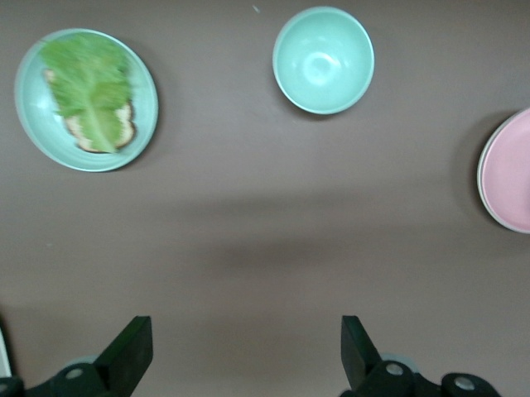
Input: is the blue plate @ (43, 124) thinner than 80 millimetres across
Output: No.
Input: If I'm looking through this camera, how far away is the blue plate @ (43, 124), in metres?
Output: 0.474 metres.
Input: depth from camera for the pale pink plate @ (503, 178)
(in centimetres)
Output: 49.4 centimetres.
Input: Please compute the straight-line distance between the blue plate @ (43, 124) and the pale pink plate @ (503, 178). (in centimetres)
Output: 70.5 centimetres.
